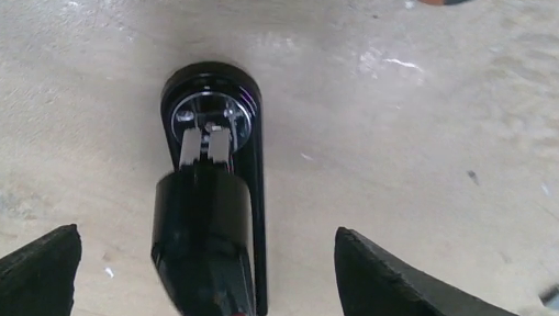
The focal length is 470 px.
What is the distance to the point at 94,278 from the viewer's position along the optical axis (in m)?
0.24

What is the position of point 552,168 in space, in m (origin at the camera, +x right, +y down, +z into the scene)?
(0.110, 0.004, 0.202)

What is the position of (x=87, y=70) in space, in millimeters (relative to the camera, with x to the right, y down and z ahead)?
(-69, -31, 162)

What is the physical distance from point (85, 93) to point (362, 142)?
0.11m

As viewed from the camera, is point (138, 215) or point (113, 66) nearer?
point (113, 66)

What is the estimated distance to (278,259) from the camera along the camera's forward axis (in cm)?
23.5

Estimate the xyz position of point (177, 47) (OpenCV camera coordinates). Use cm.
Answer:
(-3.5, -3.8, 15.8)

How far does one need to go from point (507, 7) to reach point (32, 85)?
0.16m

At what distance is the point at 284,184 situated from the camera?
7.97 inches

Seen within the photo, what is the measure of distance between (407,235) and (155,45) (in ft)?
0.47

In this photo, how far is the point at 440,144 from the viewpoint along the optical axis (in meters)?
0.19

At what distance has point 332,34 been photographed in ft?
0.52

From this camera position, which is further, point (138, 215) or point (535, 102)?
point (138, 215)

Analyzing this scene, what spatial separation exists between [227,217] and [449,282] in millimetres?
169

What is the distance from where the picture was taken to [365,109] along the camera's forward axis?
179 millimetres

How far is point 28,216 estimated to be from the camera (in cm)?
20.9

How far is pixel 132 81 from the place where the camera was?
166 mm

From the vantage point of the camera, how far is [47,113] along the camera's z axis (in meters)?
0.17

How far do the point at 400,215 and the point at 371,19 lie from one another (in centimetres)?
9.7

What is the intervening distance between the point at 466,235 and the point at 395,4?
0.12m

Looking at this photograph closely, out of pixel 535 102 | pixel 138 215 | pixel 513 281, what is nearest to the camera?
pixel 535 102

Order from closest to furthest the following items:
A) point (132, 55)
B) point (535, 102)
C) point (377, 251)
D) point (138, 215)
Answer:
point (377, 251)
point (132, 55)
point (535, 102)
point (138, 215)

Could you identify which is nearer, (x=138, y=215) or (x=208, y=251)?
(x=208, y=251)
